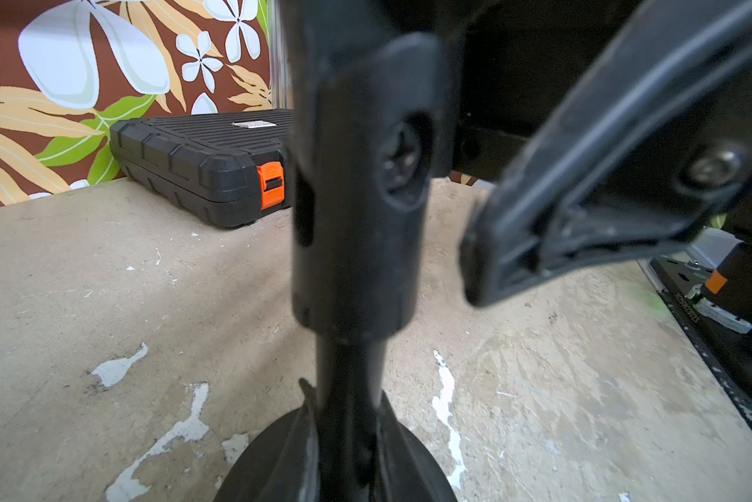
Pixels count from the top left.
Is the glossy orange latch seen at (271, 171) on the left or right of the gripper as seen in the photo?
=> Left
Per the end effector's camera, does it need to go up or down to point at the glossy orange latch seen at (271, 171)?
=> Up
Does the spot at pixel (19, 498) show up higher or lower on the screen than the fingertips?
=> Lower
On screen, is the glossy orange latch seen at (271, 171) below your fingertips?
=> No
